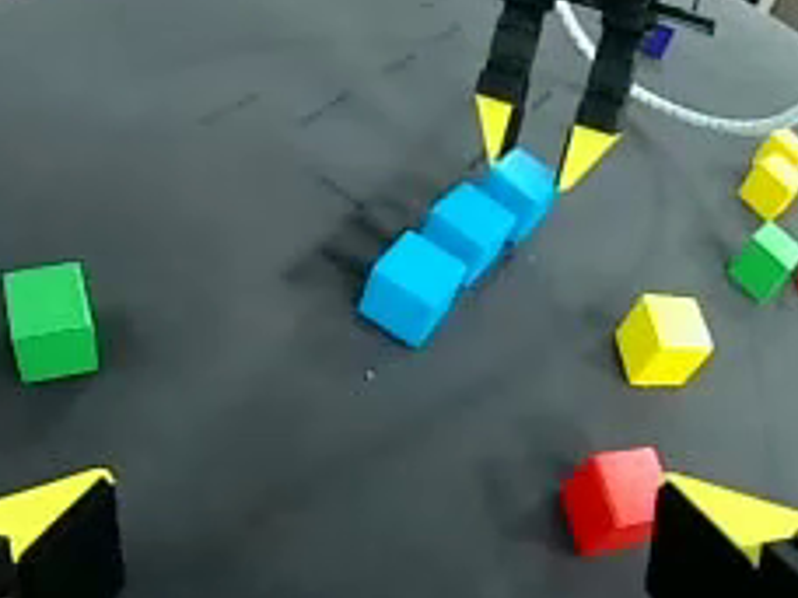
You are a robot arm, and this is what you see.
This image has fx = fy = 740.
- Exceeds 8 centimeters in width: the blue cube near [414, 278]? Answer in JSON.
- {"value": false}
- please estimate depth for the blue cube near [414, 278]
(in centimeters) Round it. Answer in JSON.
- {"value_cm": 29}
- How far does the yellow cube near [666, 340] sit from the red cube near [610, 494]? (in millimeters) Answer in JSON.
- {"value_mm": 87}
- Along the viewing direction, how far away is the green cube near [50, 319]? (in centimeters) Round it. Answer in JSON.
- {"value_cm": 24}
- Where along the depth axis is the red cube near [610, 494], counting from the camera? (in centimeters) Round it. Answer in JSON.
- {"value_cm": 24}
